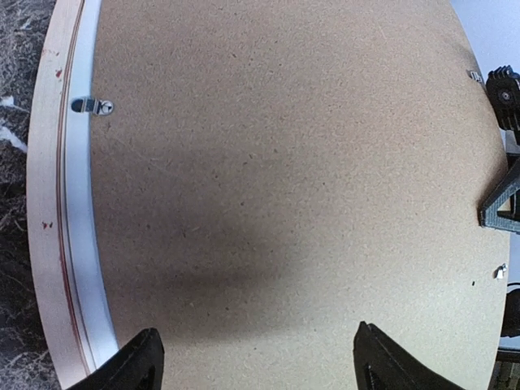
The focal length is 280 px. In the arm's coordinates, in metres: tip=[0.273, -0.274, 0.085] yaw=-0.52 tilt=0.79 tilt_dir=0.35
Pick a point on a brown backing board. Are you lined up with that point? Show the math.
Brown backing board: at (298, 156)
Going straight down, the gripper lands at: (210, 317)
Offset right in the image ≈ 0.041 m
Offset up in the image ≈ 0.081 m
Image right, in the arm's axes = (cos(yaw), sin(yaw)) = (cos(-0.52), sin(-0.52)) = (0.868, -0.497)
Image up, in the arm's axes = (-sin(yaw), cos(yaw)) = (0.497, 0.868)
Move = offset right × image right + offset up × image up = 0.041 × (0.868, -0.497) + 0.081 × (0.497, 0.868) = (0.076, 0.050) m
Goal = tip + move = (0.273, -0.274) + (0.076, 0.050) = (0.349, -0.224) m
Distance to move = √(0.076² + 0.050²) = 0.091 m
Lined up (within 0.02 m)? 0.091 ≥ 0.02, so no
